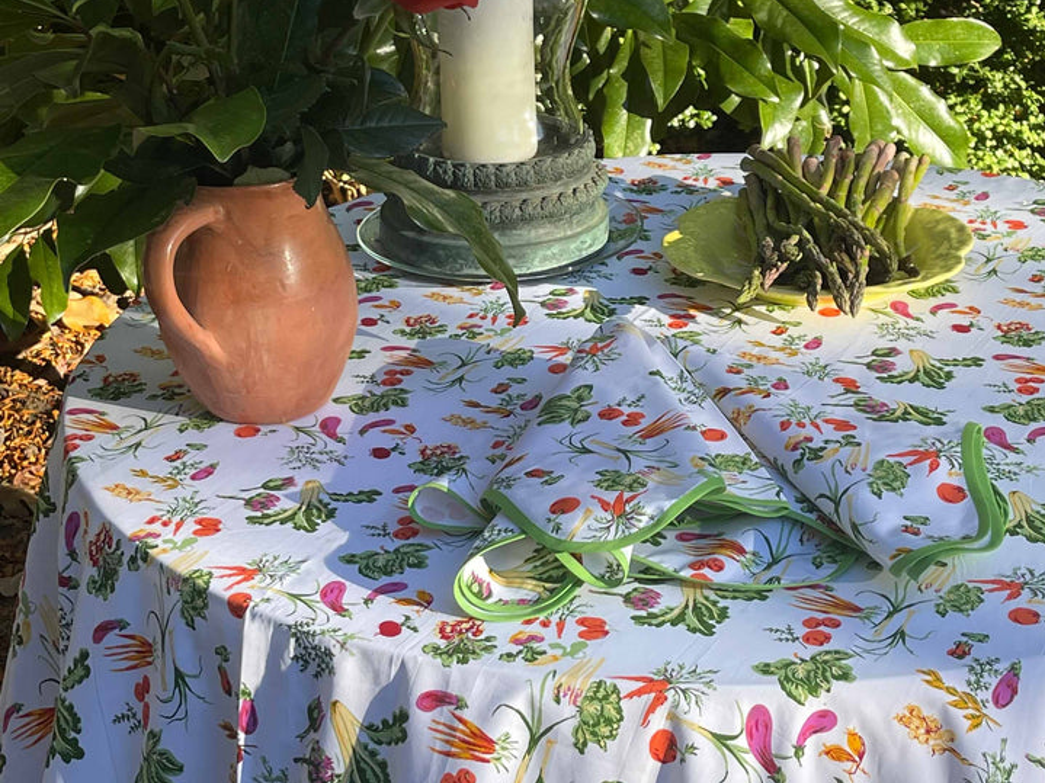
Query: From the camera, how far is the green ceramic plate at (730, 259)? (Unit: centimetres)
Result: Maybe 207.4cm.
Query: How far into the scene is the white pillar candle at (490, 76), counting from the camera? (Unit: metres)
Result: 2.023m or so.
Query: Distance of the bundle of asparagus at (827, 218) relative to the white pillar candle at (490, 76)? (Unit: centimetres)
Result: About 29.3cm, straight-line.
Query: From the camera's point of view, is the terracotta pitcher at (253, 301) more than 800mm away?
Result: yes
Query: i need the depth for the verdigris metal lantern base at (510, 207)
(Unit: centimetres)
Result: 206.3cm from the camera.
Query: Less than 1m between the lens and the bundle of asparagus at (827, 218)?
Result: no
